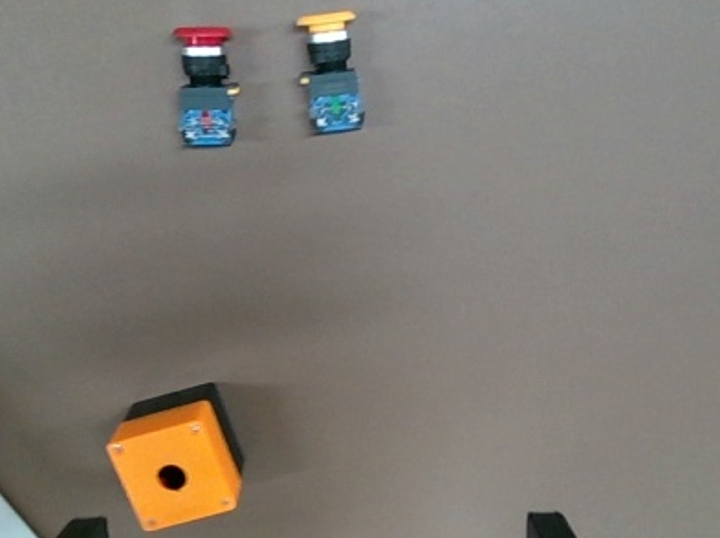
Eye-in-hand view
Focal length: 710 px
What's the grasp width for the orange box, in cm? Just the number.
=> 9.1
